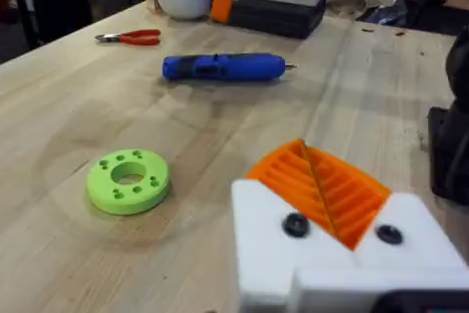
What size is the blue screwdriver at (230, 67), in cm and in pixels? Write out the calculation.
Actual size ≈ 23.9 cm
Opposite edges: (163, 67), (295, 67)
Apparent size = 295 - 163 = 132 px
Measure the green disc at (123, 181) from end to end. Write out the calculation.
Actual size ≈ 8.6 cm
Opposite edges: (86, 181), (168, 181)
Apparent size = 168 - 86 = 82 px
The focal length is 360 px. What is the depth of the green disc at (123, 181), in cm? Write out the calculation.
Depth = focal length · actual size / apparent size = 360 · 8.6 / 82 = 37.8 cm
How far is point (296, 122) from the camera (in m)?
0.52
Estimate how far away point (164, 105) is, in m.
0.55
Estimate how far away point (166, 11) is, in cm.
84.9
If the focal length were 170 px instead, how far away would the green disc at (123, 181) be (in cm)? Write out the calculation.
Depth = focal length · actual size / apparent size = 170 · 8.6 / 82 = 17.8 cm
